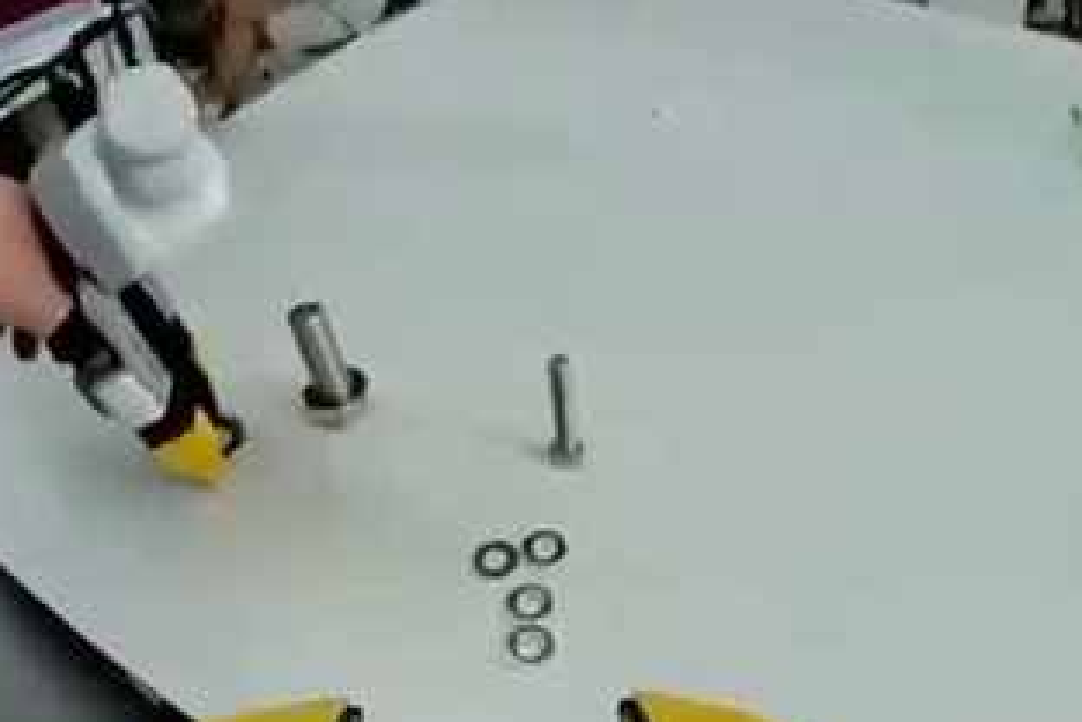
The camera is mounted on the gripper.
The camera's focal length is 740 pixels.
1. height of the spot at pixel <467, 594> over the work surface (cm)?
~0.0 cm.
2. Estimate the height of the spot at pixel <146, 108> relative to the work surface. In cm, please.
~19.6 cm.
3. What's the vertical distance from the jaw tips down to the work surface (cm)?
~13.9 cm.
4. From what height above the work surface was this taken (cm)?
~26.7 cm.
